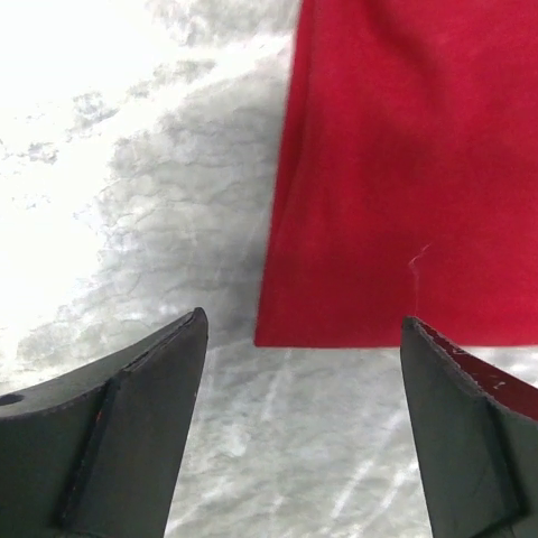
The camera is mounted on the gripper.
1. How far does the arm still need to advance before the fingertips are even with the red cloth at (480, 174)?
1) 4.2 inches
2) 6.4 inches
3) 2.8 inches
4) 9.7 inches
3)
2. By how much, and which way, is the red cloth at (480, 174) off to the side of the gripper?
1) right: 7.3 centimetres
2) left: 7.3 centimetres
1)
